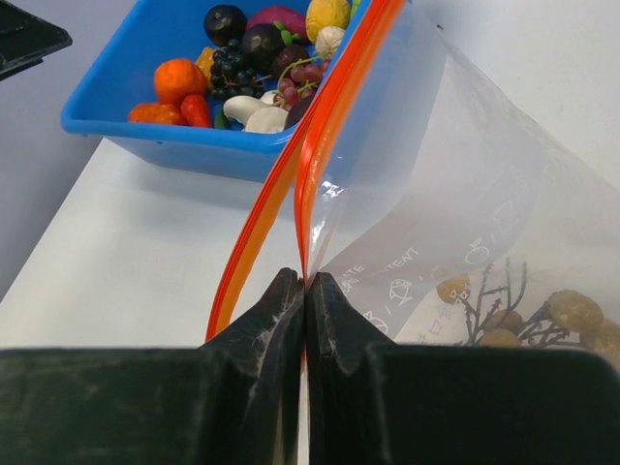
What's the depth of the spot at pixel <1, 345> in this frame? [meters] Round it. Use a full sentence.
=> The camera sees the spot at pixel <1, 345> at a depth of 0.57 meters.
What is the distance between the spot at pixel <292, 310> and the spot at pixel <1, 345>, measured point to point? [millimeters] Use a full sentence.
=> The spot at pixel <292, 310> and the spot at pixel <1, 345> are 638 millimeters apart.
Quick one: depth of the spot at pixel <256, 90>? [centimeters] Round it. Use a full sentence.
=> The distance between the lens and the spot at pixel <256, 90> is 53 centimeters.
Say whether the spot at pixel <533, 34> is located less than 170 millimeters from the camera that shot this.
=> No
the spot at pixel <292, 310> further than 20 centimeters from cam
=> No
